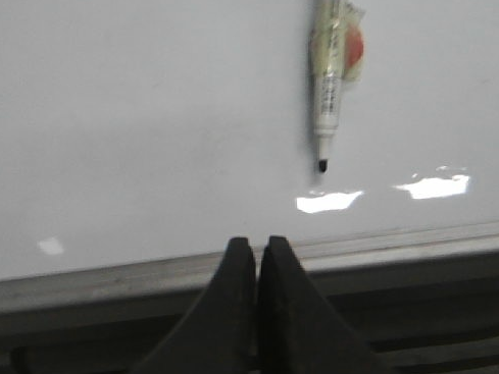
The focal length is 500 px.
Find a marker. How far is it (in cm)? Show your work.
Location: (328, 49)
Edges: (311, 49), (344, 50)
Size in pixels = √((344 - 311)² + (50 - 49)²) = 33 px
Real size ≈ 1.9 cm
Depth = focal length × real size / size in pixels = 500 × 1.9 / 33 = 28.8 cm
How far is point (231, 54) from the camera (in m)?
0.30
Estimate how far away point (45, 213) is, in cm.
29.4
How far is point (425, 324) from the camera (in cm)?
38.8
